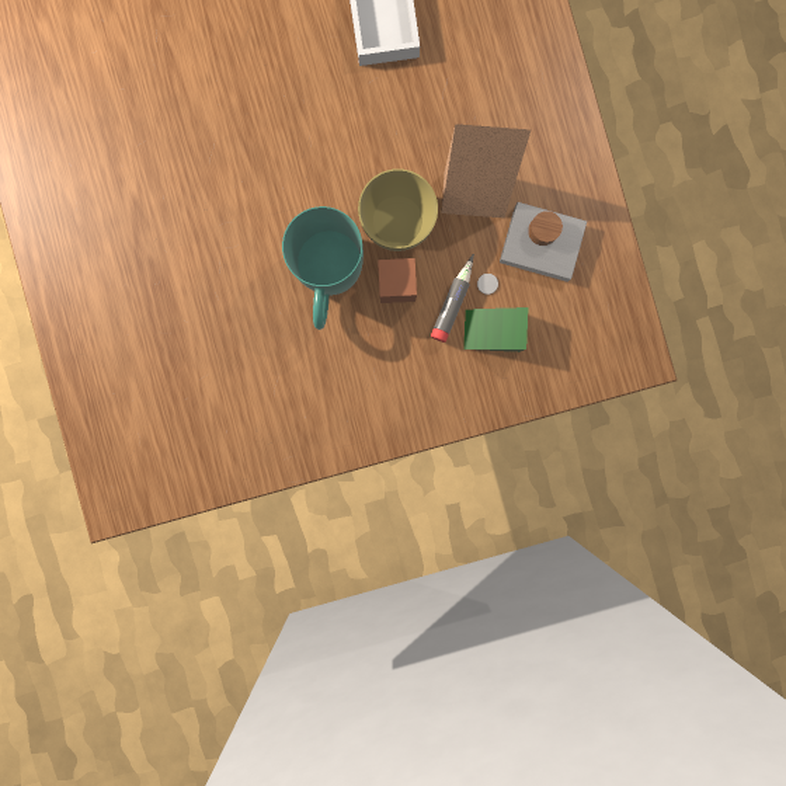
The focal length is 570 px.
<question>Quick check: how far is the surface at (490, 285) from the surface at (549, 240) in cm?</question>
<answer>7.5 cm</answer>
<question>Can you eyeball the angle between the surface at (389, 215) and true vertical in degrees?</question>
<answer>90 degrees</answer>
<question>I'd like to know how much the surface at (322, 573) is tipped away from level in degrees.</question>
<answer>0 degrees</answer>
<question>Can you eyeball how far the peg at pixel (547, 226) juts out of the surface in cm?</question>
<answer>1.6 cm</answer>
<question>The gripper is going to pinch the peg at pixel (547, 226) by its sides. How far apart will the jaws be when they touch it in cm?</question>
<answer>3.2 cm</answer>
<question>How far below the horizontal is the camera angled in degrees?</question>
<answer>89 degrees</answer>
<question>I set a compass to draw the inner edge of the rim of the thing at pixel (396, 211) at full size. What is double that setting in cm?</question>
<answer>7.8 cm</answer>
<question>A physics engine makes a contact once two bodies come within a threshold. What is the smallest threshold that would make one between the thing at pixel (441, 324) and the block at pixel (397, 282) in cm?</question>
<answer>2.9 cm</answer>
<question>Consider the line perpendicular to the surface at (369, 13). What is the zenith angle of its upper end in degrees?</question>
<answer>0 degrees</answer>
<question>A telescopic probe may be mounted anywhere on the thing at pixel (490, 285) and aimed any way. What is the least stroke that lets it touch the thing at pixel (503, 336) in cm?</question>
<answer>1.8 cm</answer>
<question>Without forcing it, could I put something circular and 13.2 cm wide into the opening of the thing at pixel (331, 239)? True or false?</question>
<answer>false</answer>
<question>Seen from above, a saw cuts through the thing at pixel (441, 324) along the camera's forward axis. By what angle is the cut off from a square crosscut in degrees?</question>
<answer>67 degrees</answer>
